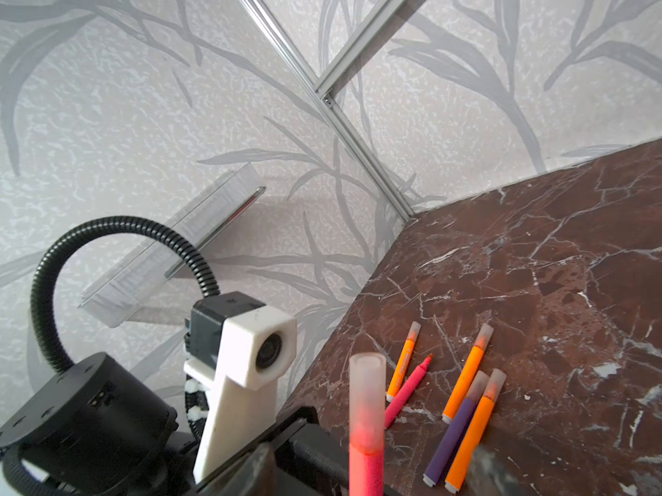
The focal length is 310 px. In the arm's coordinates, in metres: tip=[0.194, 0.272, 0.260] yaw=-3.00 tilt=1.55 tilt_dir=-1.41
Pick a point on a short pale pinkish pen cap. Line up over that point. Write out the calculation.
Short pale pinkish pen cap: pixel (485, 332)
Where the gripper would land: below the picture
Offset right in the picture ≈ 0.017 m
Offset up in the picture ≈ 0.278 m
Picture right, in the arm's axes = (cos(yaw), sin(yaw)) = (cos(-3.00), sin(-3.00)) = (-0.990, -0.141)
Picture up, in the arm's axes = (-sin(yaw), cos(yaw)) = (0.141, -0.990)
Move = offset right * picture right + offset up * picture up = 0.017 * (-0.990, -0.141) + 0.278 * (0.141, -0.990) = (0.022, -0.278) m
New position = tip + move = (0.194, 0.272) + (0.022, -0.278) = (0.216, -0.006) m
Length of the move = sqrt(0.022^2 + (-0.278)^2) = 0.279 m
Lined up already (within 0.02 m)? 0.279 >= 0.02, so no
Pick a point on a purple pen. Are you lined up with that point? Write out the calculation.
Purple pen: pixel (454, 432)
Where the gripper would land: below the picture
Offset right in the picture ≈ -0.064 m
Offset up in the picture ≈ 0.176 m
Picture right, in the arm's axes = (cos(yaw), sin(yaw)) = (cos(-3.00), sin(-3.00)) = (-0.990, -0.141)
Picture up, in the arm's axes = (-sin(yaw), cos(yaw)) = (0.141, -0.990)
Move = offset right * picture right + offset up * picture up = -0.064 * (-0.990, -0.141) + 0.176 * (0.141, -0.990) = (0.088, -0.165) m
New position = tip + move = (0.194, 0.272) + (0.088, -0.165) = (0.282, 0.107) m
Length of the move = sqrt(0.088^2 + (-0.165)^2) = 0.187 m
Lined up (within 0.02 m)? 0.187 >= 0.02, so no
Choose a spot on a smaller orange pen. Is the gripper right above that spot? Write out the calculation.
Smaller orange pen: pixel (396, 382)
Where the gripper would land: below the picture
Offset right in the picture ≈ -0.131 m
Offset up in the picture ≈ 0.286 m
Picture right, in the arm's axes = (cos(yaw), sin(yaw)) = (cos(-3.00), sin(-3.00)) = (-0.990, -0.141)
Picture up, in the arm's axes = (-sin(yaw), cos(yaw)) = (0.141, -0.990)
Move = offset right * picture right + offset up * picture up = -0.131 * (-0.990, -0.141) + 0.286 * (0.141, -0.990) = (0.170, -0.265) m
New position = tip + move = (0.194, 0.272) + (0.170, -0.265) = (0.364, 0.007) m
Length of the move = sqrt(0.170^2 + (-0.265)^2) = 0.315 m
Lined up (within 0.02 m)? 0.315 >= 0.02, so no
